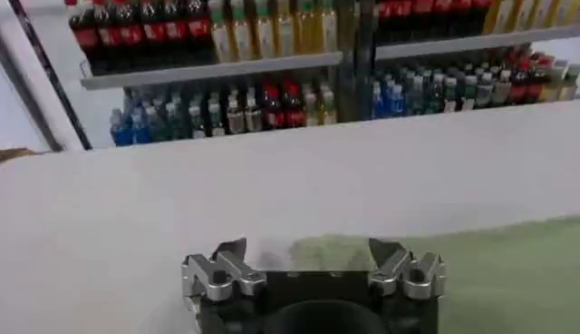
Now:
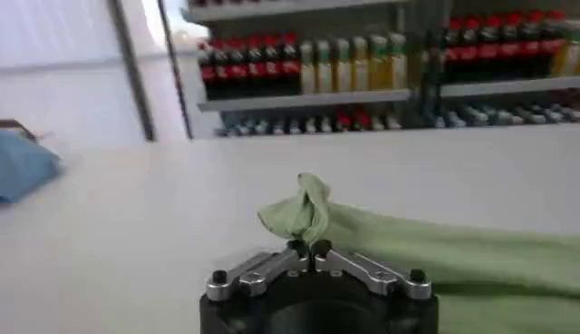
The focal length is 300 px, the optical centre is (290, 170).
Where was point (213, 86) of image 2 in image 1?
[97, 56]
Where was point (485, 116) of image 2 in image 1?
[421, 79]
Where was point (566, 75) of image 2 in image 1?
[498, 33]
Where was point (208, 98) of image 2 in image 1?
[94, 72]
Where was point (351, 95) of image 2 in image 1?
[276, 62]
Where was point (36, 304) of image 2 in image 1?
out of view
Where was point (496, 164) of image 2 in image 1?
[455, 186]
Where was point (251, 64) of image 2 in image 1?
[146, 26]
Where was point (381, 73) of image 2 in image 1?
[308, 34]
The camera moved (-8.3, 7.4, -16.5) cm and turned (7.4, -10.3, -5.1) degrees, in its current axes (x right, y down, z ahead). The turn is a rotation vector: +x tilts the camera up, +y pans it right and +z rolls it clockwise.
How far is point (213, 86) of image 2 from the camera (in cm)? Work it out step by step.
Match in image 1: (97, 56)
Lens distortion: small
With the camera's turn undone = (97, 56) rotated by (-7.4, 10.3, 5.1) degrees = (179, 94)
Disparity in x = 179 − 213 = -34 px
Pixels from centre = 179 − 290 = -111 px
Depth = (focal length × move right − pixels from centre × move ahead) ÷ disparity = (300 × (-8.3) − (-111) × (-16.5)) ÷ (-34) = (-2490 − 1831.5) ÷ (-34) = -4321.5 ÷ (-34) = 127.1 cm
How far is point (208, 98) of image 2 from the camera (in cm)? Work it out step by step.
Match in image 1: (94, 72)
Lens distortion: small
With the camera's turn undone = (94, 72) rotated by (-7.4, 10.3, 5.1) degrees = (175, 107)
Disparity in x = 175 − 208 = -33 px
Pixels from centre = 175 − 290 = -115 px
Depth = (focal length × move right − pixels from centre × move ahead) ÷ disparity = (300 × (-8.3) − (-115) × (-16.5)) ÷ (-33) = (-2490 − 1897.5) ÷ (-33) = -4387.5 ÷ (-33) = 133.0 cm
